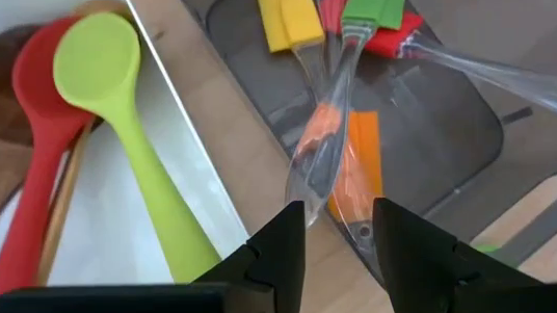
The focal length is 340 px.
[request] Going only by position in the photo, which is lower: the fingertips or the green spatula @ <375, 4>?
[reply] the fingertips
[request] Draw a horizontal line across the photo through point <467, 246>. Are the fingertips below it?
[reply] no
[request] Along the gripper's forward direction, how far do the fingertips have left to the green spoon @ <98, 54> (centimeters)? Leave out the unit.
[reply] 5.7
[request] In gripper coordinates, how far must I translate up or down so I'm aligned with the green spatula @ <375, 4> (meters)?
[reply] up: 0.069
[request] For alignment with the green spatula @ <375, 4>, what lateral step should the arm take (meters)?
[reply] right: 0.029
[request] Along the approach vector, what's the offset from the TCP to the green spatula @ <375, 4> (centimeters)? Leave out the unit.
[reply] 10.6
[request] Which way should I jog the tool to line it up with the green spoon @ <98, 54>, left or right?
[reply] left
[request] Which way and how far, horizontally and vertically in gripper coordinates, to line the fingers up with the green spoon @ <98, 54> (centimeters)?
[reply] left: 10.2; up: 4.5
